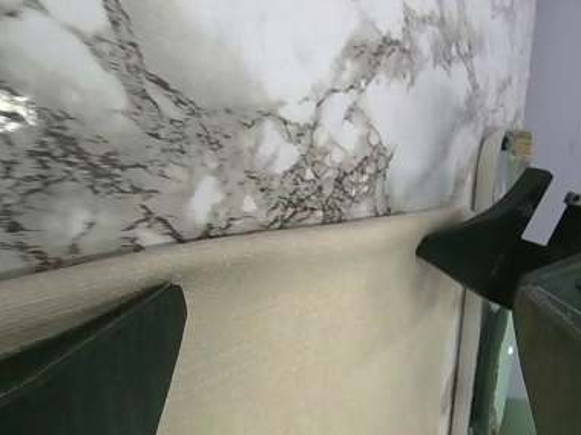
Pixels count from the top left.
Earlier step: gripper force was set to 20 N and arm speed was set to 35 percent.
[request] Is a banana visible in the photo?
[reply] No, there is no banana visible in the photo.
[request] In terms of distance to the camera, which is greater: point [488, 242] or point [285, 359]?
[reply] Point [488, 242]
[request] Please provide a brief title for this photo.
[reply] Beige Fabric Beneath a Robotic Gripper
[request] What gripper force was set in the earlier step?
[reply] 20 N
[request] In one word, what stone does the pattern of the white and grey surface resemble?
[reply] Marble
[request] If I'm looking through this camera, how far away is the napkin near [290, 386] (cm)?
[reply] Approx. 22.8 cm
[request] Point [437, 20] and the napkin near [290, 386]: distance (cm)?
[reply] Approx. 23.9 cm
